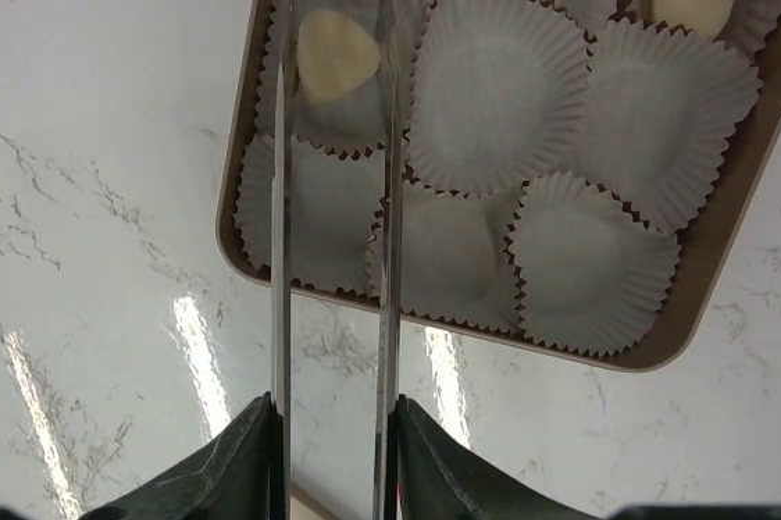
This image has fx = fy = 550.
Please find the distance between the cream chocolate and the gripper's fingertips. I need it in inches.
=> 5.5 inches
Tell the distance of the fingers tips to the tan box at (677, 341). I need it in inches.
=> 5.5 inches
